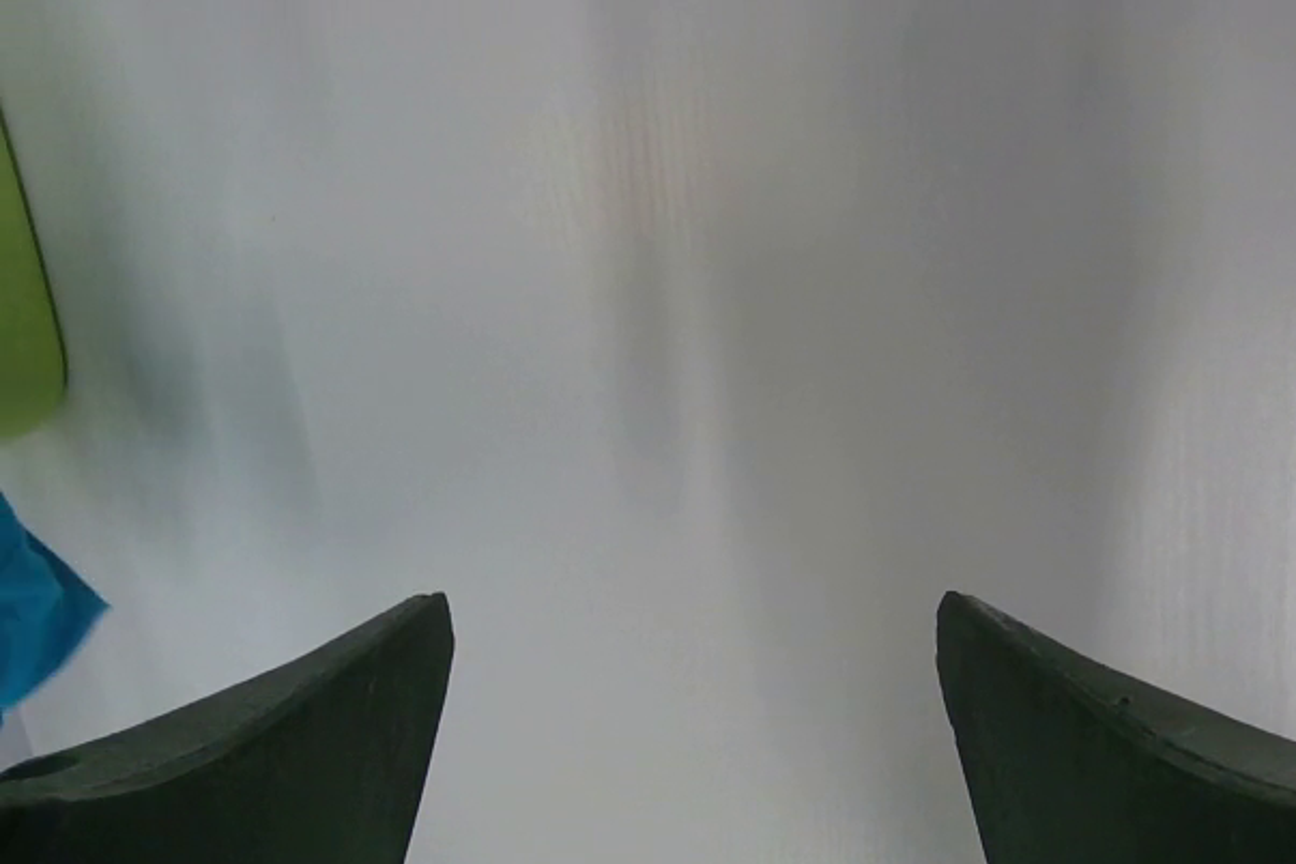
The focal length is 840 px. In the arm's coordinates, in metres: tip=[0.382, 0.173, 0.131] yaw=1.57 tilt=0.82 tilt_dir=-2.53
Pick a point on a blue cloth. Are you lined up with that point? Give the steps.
Blue cloth: at (50, 607)
Going straight down, the gripper lands at: (893, 493)
Gap right in the picture ≈ -0.213 m
Gap up in the picture ≈ -0.034 m
Picture right, in the arm's axes = (cos(yaw), sin(yaw)) = (cos(1.57), sin(1.57)) = (0.001, 1.000)
Picture up, in the arm's axes = (-sin(yaw), cos(yaw)) = (-1.000, 0.001)
Move = gap right × picture right + gap up × picture up = -0.213 × (0.001, 1.000) + (-0.034) × (-1.000, 0.001) = (0.034, -0.213) m
Target = tip + move = (0.382, 0.173) + (0.034, -0.213) = (0.416, -0.040) m
Length of the move = √(0.034² + (-0.213)²) = 0.216 m
Lined up (within 0.02 m)? 0.216 ≥ 0.02, so no
